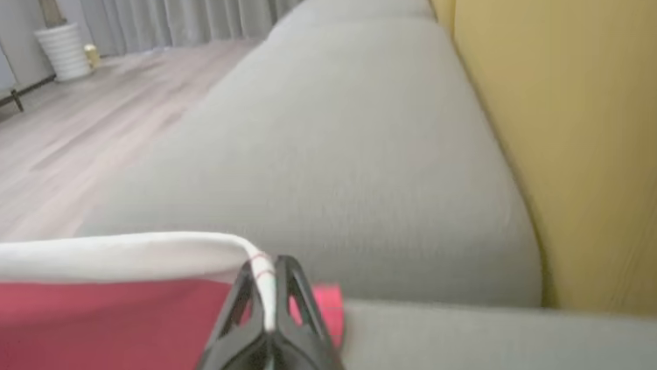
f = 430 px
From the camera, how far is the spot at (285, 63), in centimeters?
99.3 cm
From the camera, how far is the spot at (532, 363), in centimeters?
26.1 cm
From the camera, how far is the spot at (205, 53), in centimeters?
325.8 cm
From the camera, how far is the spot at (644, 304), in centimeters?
38.4 cm
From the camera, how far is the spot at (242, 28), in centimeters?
359.8 cm
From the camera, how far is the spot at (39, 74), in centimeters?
299.0 cm
